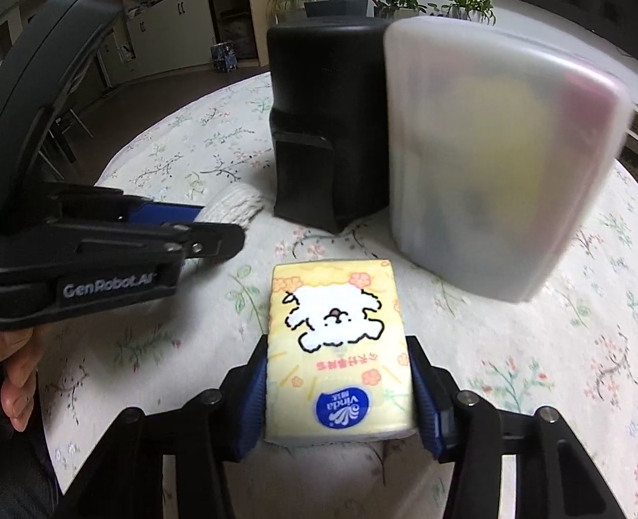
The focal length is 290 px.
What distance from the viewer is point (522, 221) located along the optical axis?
96 millimetres

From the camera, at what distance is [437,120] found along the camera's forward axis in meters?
0.092

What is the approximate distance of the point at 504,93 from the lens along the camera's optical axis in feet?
0.226

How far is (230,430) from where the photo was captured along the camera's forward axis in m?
0.068

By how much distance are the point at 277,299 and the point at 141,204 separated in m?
0.101

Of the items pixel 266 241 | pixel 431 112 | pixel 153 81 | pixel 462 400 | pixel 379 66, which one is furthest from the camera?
pixel 153 81

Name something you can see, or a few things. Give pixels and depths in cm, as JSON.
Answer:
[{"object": "yellow tissue pack", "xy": [337, 319], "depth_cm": 10.6}]

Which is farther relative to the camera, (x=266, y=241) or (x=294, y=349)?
(x=266, y=241)

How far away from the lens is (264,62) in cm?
196.8

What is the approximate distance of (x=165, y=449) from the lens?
6.2 cm

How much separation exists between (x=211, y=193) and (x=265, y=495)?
0.201m

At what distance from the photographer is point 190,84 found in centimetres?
200.4

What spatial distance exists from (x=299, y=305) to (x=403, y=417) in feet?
0.187

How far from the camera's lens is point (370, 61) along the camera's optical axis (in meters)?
0.110

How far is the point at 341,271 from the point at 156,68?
12.543 ft

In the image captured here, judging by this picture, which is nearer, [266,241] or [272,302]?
[272,302]

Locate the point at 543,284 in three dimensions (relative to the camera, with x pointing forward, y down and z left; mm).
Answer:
(123, 13, -122)

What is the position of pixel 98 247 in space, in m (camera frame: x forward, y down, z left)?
(0.077, -0.005, 0.074)
